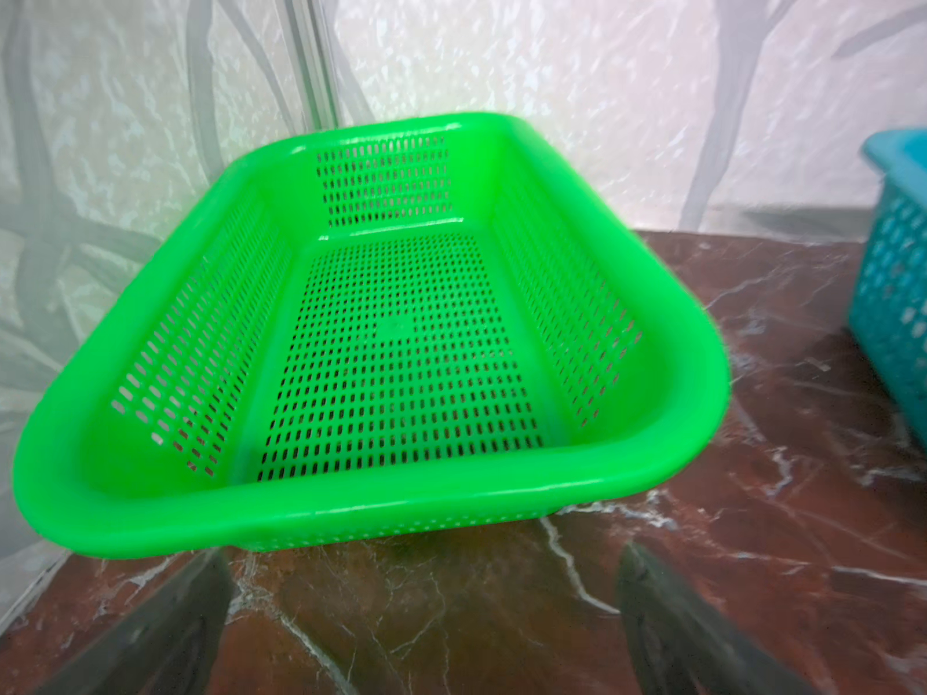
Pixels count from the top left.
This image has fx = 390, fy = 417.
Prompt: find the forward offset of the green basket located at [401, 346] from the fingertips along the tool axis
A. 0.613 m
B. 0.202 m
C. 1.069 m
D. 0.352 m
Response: B

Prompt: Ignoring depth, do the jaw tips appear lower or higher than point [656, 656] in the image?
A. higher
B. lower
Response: A

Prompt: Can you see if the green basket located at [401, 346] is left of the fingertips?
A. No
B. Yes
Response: B

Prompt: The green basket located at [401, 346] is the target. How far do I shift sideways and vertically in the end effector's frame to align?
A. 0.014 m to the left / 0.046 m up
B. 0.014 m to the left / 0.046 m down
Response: B

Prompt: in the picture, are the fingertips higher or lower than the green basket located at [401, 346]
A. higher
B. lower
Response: B

